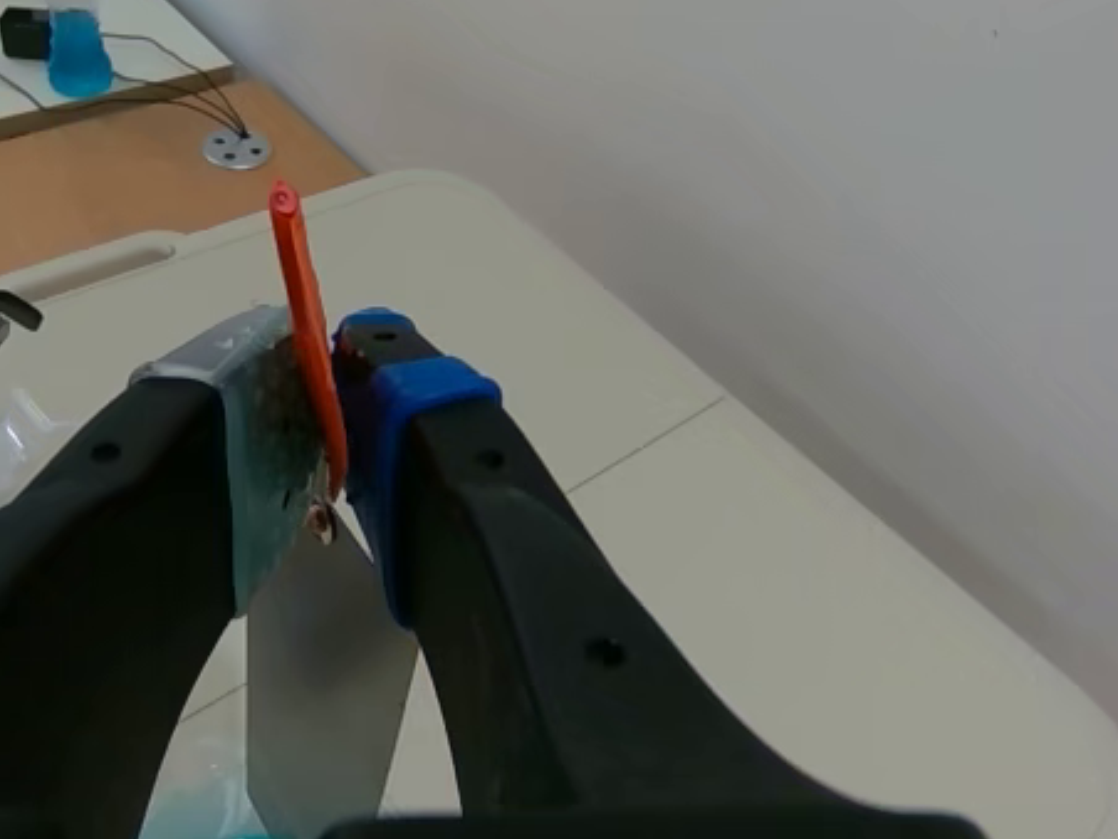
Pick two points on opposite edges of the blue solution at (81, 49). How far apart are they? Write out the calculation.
Physical span ≈ 9.2 cm
Opposite edges: (81, 11), (81, 97)
Span in pixels = 97 − 11 = 86 px
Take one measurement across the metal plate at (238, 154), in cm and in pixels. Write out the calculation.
Physical span ≈ 7.1 cm
Opposite edges: (204, 147), (270, 153)
Span in pixels = √((270 − 204)² + (153 − 147)²) = 66 px
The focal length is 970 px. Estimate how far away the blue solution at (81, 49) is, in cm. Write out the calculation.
Depth = focal length × physical span / span in pixels = 970 × 9.2 / 86 = 103.8 cm
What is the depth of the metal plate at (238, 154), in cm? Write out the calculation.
Depth = focal length × physical span / span in pixels = 970 × 7.1 / 66 = 104.3 cm
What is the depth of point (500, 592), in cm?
7.2
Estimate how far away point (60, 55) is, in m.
1.05
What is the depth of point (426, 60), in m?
0.91
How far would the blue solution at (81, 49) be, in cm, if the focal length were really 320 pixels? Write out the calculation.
Depth = focal length × physical span / span in pixels = 320 × 9.2 / 86 = 34.2 cm
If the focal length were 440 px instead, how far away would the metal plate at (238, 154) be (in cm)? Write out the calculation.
Depth = focal length × physical span / span in pixels = 440 × 7.1 / 66 = 47.3 cm
